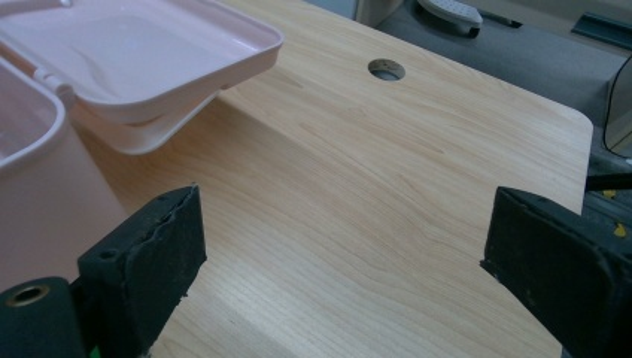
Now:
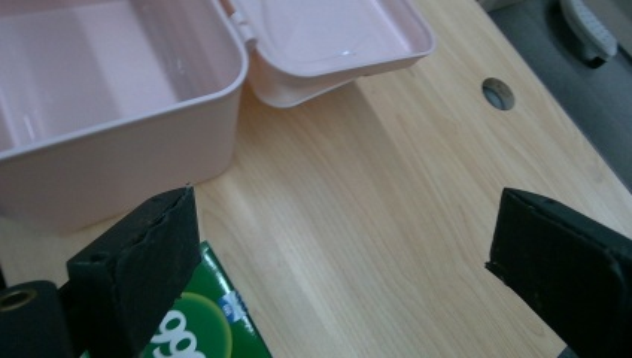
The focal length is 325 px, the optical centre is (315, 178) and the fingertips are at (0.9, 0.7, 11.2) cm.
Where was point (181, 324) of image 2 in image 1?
out of view
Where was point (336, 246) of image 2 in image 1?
[289, 272]
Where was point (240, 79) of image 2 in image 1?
[60, 119]
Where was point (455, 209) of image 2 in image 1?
[396, 180]
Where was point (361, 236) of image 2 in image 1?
[312, 249]
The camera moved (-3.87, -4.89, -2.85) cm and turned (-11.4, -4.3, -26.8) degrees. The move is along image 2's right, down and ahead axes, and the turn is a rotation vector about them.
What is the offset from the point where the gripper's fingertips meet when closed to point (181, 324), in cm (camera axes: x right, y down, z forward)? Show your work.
Same point in image 1: out of view, so can't triangulate
Depth ~ 16.7 cm
Right of the camera = (x - centre x) * depth / focal length = (181 - 315) * 16.7 / 325 = -6.9 cm
Down from the camera = (y - centre y) * depth / focal length = (324 - 178) * 16.7 / 325 = 7.5 cm
Offset = (right, down, depth) - fingertips = (-6.9, 7.5, 16.7) - (0.9, 0.7, 11.2) = (-7.8, 6.8, 5.5) cm
Between the fingers? no
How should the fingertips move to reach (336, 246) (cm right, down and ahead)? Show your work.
Same point in image 1: (289, 272)
Lens distortion: small
With the camera's turn undone = (289, 272) rotated by (11.4, 4.3, 26.8) degrees = (290, 191)
Parallax in y = 191 - 246 = -55 px
Pixels from centre = 191 - 178 = 13 px
Depth = (focal length * move down - pixels from centre * move ahead) / parallax = (325 * (-4.89) - 13 * (-2.85)) / (-55) = (-1589.25 - (-37.05)) / (-55) = -1552.2 / (-55) = 28.2 cm
Right of the camera = (x - centre x) * depth / focal length = (336 - 315) * 28.2 / 325 = 1.8 cm
Down from the camera = (y - centre y) * depth / focal length = (246 - 178) * 28.2 / 325 = 5.9 cm
Offset = (right, down, depth) - fingertips = (1.8, 5.9, 28.2) - (0.9, 0.7, 11.2) = (0.9, 5.2, 17.0) cm
Between the fingers? no
